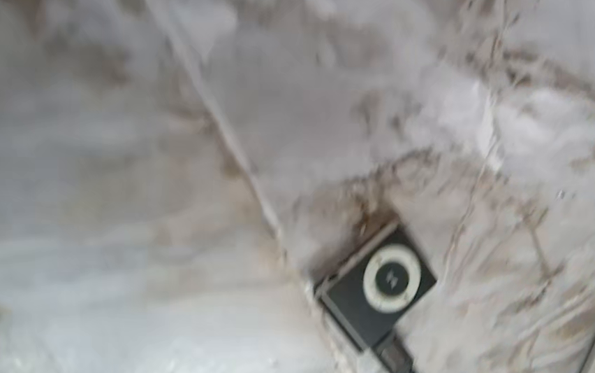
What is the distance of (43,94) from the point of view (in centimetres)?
15.9

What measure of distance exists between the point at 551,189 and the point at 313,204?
107 mm

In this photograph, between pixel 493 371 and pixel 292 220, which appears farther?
pixel 493 371

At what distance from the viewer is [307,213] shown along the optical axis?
0.175 metres

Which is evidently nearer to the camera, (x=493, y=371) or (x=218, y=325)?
(x=218, y=325)

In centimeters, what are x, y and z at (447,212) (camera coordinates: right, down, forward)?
(6.2, 1.0, 18.5)

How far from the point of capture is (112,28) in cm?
16.1

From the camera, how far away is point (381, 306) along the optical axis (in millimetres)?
170

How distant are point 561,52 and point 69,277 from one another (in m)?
0.201

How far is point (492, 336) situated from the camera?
193 mm

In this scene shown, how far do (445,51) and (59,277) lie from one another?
15.2 cm

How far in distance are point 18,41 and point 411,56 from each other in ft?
0.404

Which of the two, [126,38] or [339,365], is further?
[339,365]

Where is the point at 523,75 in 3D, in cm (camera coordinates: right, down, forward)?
(9.4, -4.3, 18.5)

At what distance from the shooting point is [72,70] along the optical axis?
0.160 meters

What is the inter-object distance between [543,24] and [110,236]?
0.180 meters

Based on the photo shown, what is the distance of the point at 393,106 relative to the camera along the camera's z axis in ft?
0.581

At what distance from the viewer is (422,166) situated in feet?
0.594

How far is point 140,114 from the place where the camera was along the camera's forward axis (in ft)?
0.538

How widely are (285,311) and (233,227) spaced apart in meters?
0.035

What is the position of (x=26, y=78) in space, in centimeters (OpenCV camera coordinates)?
(-7.6, -2.8, 15.8)
